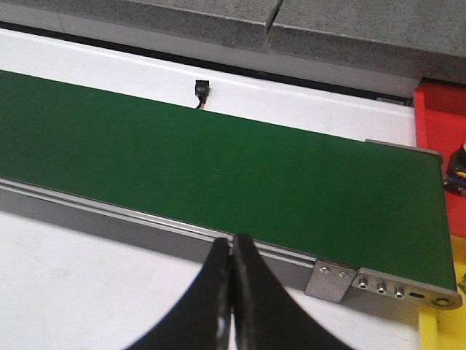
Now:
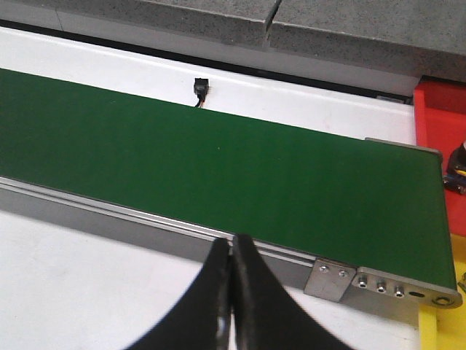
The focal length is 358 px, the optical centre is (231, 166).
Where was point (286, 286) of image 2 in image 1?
[286, 287]
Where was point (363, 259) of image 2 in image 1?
[364, 261]
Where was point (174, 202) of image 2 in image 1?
[175, 203]
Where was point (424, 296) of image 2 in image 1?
[424, 297]
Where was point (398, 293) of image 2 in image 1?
[398, 294]
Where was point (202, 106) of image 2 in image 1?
[202, 107]
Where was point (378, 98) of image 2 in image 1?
[378, 99]
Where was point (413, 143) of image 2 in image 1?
[413, 144]
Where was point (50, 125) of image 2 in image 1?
[52, 126]
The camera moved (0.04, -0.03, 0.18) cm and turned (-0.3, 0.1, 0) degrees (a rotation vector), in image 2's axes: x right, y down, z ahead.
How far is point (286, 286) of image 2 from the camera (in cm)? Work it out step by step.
In image 1: (286, 287)
Lens distortion: small
With the camera's turn undone = (286, 287) rotated by (0.3, -0.1, 0) degrees = (285, 285)
Shift in x = 285 - 286 = -1 px, too small to triangulate
Depth ≈ 34.8 cm
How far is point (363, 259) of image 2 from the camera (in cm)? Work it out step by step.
In image 1: (364, 261)
Lens distortion: small
With the camera's turn undone = (364, 261) rotated by (0.3, -0.1, 0) degrees = (363, 259)
Shift in x = 363 - 363 = 0 px, too small to triangulate
Depth ≈ 29.4 cm
